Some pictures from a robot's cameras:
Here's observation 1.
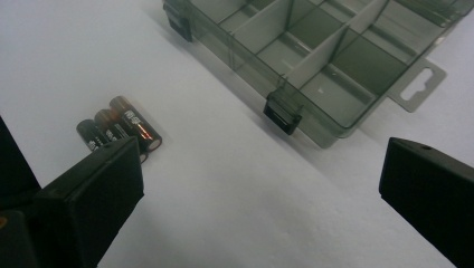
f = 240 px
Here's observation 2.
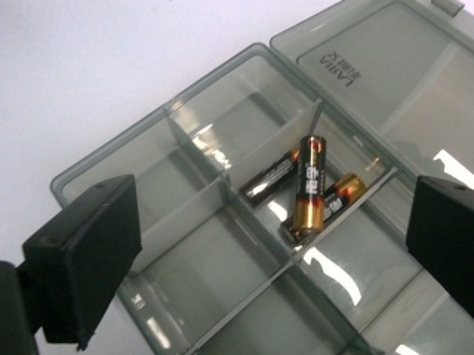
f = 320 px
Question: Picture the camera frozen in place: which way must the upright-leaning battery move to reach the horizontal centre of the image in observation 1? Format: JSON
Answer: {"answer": "right"}

